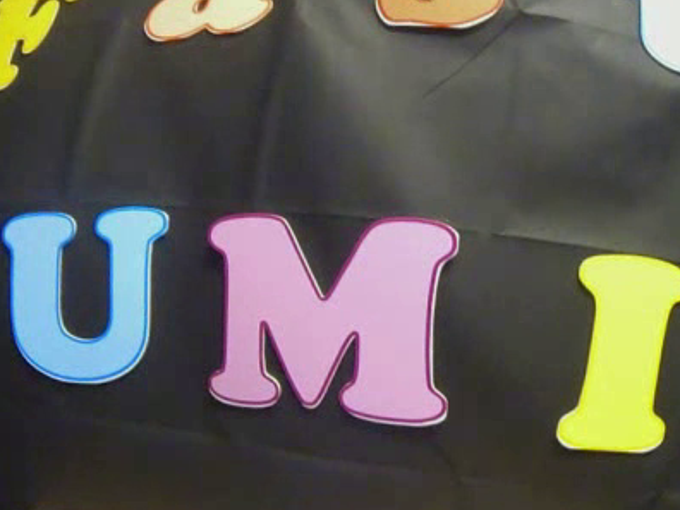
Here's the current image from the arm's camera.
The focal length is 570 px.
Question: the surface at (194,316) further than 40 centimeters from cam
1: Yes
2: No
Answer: 1

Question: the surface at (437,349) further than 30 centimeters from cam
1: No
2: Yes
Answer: 2

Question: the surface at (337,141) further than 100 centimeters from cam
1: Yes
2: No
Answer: 2

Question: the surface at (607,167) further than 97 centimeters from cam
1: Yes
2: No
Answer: 2

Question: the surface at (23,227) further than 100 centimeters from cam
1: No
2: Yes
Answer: 1

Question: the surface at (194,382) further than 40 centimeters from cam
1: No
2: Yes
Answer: 2

